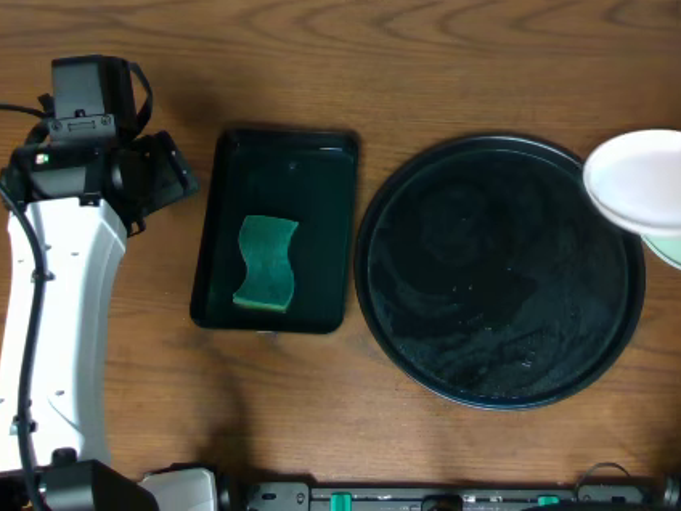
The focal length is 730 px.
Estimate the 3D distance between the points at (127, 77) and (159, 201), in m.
0.137
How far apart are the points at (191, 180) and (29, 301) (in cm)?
28.6
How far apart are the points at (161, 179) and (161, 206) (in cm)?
2.6
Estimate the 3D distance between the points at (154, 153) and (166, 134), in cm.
3.6
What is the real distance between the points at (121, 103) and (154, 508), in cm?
30.9
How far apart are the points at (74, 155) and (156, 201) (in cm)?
18.6
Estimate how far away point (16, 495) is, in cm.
43.2
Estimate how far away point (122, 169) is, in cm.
52.2
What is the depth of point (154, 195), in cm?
69.2
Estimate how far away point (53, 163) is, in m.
0.505
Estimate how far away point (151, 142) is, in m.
0.691
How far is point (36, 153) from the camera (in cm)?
51.1
